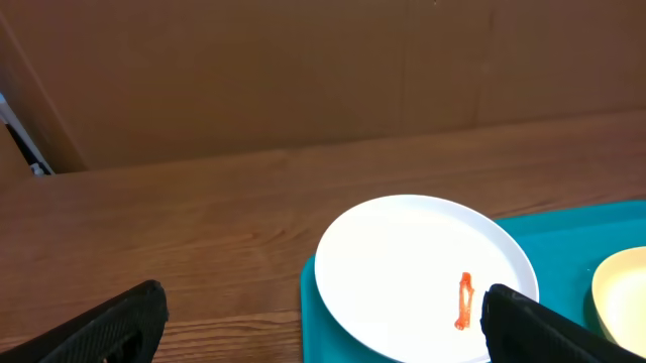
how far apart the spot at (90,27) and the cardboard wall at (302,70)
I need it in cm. Approximately 33.0 centimeters.
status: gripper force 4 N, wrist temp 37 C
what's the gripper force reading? 4 N
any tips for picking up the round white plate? Grip it by the rim and keep it level so whatever is on it doesn't slide off.
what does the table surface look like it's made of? It looks like brown wood with visible grain.
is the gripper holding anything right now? No, the jaws are open with nothing between them.
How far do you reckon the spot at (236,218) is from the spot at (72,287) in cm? Approximately 18.9 centimeters.
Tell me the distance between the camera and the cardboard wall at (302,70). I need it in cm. Approximately 54.7 centimeters.
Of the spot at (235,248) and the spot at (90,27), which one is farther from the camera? The spot at (90,27).
